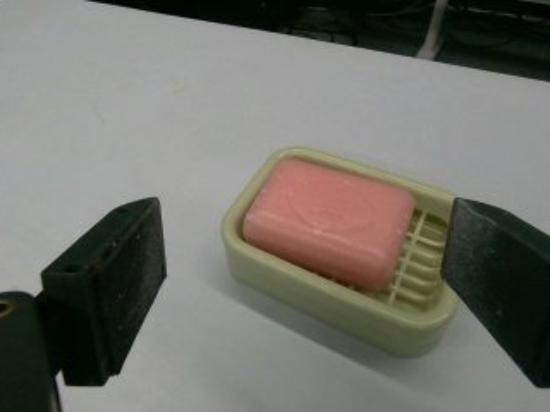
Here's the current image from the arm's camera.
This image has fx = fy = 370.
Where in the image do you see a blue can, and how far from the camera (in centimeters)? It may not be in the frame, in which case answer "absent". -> absent
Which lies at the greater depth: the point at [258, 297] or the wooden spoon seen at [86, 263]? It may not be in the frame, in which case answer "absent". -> absent
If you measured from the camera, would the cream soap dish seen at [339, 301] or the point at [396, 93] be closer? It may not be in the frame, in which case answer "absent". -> the cream soap dish seen at [339, 301]
